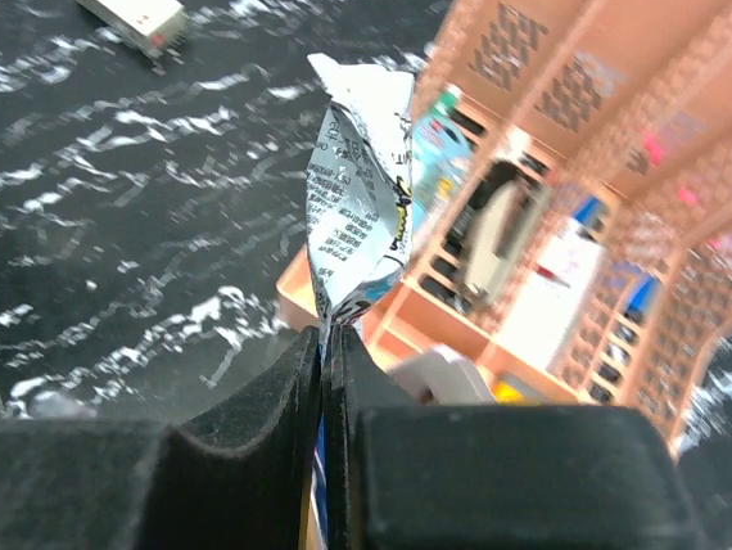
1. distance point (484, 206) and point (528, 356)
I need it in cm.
about 14.8 cm
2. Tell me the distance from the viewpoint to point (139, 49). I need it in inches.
about 20.7 in
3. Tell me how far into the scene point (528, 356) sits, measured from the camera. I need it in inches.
about 18.5 in
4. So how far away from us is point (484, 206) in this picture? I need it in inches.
about 19.4 in
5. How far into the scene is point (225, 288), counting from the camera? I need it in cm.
about 46.2 cm
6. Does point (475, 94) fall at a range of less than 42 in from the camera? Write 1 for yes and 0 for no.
1
